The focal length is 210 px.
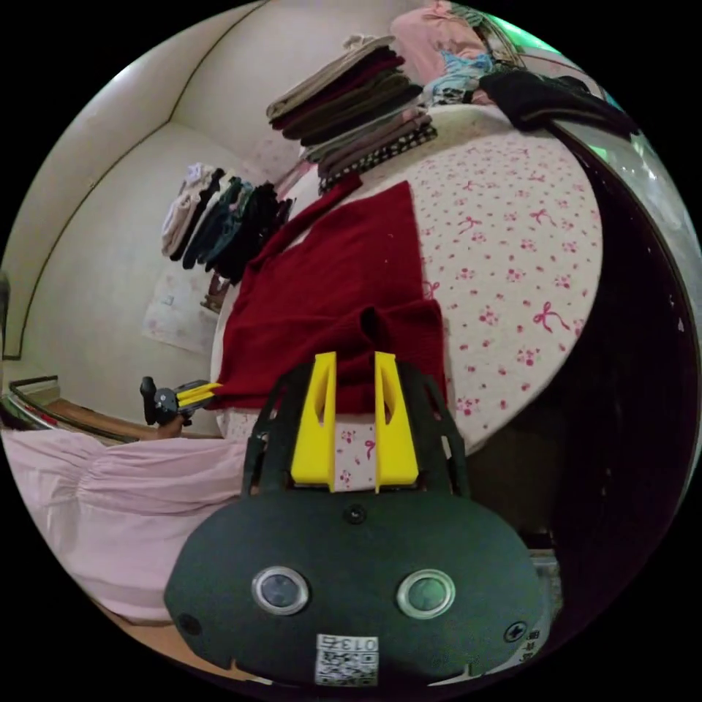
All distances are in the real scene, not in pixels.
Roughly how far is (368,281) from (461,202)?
0.574 ft

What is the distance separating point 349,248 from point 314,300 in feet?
0.350

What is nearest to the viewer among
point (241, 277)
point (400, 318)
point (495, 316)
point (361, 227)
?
point (495, 316)

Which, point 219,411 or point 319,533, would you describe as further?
point 219,411

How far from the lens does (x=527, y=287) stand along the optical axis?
0.142m

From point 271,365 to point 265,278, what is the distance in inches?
11.79

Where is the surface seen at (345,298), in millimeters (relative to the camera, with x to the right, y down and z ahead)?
(-5, -78, 276)

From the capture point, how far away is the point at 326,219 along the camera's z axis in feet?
1.217

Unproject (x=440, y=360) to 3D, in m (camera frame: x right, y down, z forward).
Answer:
(0.082, 0.004, 0.175)

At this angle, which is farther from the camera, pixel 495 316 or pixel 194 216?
pixel 194 216

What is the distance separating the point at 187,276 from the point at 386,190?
2212 millimetres

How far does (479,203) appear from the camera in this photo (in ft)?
0.624

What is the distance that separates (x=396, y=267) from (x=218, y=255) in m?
0.770

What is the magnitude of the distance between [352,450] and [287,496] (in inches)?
7.16

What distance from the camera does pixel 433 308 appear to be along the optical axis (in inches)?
7.13

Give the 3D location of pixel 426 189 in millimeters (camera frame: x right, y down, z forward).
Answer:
(126, -270, 256)

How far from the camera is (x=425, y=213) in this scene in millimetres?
243

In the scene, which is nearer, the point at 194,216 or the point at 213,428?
the point at 194,216

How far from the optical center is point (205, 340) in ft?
5.899

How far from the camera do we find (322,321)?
27.7cm

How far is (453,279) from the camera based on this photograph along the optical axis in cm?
19.5

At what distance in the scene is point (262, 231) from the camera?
1.977 ft

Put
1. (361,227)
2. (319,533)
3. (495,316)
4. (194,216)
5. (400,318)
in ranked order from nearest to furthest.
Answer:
1. (319,533)
2. (495,316)
3. (400,318)
4. (361,227)
5. (194,216)
